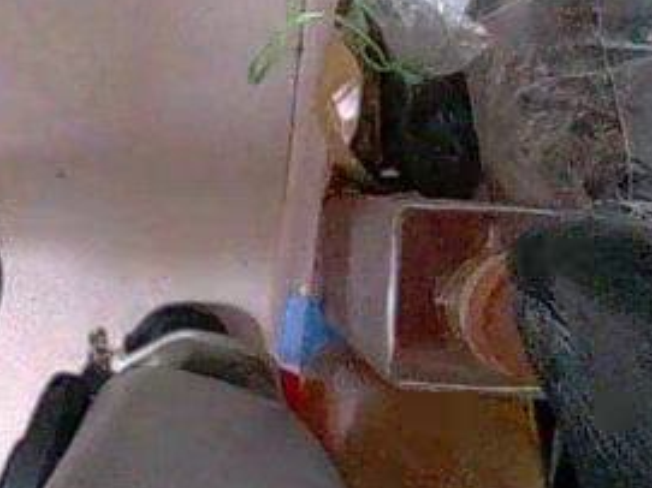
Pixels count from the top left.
Operator: Give me the range from the camera to the surface at column 138, row 251.
Robot: 58.7 centimetres
Operator: Farther one, the surface at column 181, row 171 or the surface at column 525, row 284?
Robot: the surface at column 181, row 171
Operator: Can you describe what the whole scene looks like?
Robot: A pale, plain surface fills the left side, while the right side is crowded with clear plastic, dark items and a transparent rectangular container. Some thin green strands hang near the top, and there is a small patch of blue near the middle. Grey and black parts, probably of the gripper, reach in from the bottom left, and a dark shape covers part of the right edge.
Operator: Tell me how far into the scene the surface at column 253, row 140 sits, measured from the camera.
Robot: 59.0 centimetres
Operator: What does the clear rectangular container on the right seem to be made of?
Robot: Clear plastic
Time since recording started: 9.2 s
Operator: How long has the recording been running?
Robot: 9.2 seconds
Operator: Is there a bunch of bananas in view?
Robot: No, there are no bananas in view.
Operator: Can you tell me whether the spot near column 3, row 44 or the surface at column 467, row 229 is closer to the camera?
Robot: the surface at column 467, row 229
